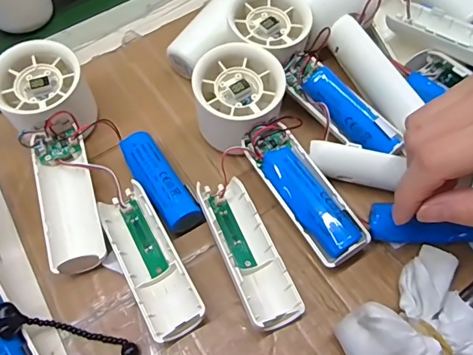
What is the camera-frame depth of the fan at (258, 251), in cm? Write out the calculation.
Opposite edges: (210, 50), (334, 267)
Real size across the line of sight ~ 15.3 cm
Size in the image = sqrt((334 - 210)**2 + (267 - 50)**2) = 250 px
Focal length ~ 440 px
Depth = focal length * real size / size in the image = 440 * 15.3 / 250 = 26.9 cm
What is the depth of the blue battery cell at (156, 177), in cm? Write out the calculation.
Opposite edges: (128, 136), (192, 229)
Real size across the line of sight ~ 7.4 cm
Size in the image = sqrt((192 - 128)**2 + (229 - 136)**2) = 113 px
Depth = focal length * real size / size in the image = 440 * 7.4 / 113 = 28.8 cm
